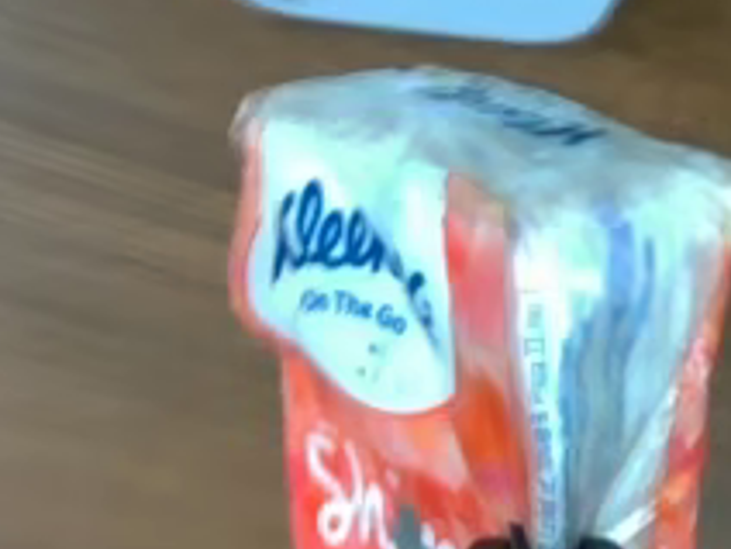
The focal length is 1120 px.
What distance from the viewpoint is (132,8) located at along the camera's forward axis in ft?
0.942

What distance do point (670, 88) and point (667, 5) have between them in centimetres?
2.3

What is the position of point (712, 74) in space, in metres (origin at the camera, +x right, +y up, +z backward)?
(0.094, 0.054, -0.290)

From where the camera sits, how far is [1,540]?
0.284m

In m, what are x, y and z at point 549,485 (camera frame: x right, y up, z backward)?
(0.015, -0.017, -0.091)

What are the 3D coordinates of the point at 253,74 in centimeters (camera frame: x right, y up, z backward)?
(-2.7, 5.1, -28.7)

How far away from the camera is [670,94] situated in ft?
0.951

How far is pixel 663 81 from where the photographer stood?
0.289 metres

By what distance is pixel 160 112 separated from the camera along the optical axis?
0.287m

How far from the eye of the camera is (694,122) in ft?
0.951

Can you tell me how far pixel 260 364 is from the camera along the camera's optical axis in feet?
0.939

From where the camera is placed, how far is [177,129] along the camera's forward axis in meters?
0.287

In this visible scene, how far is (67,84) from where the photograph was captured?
28.6 cm

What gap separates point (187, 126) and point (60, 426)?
0.256 ft
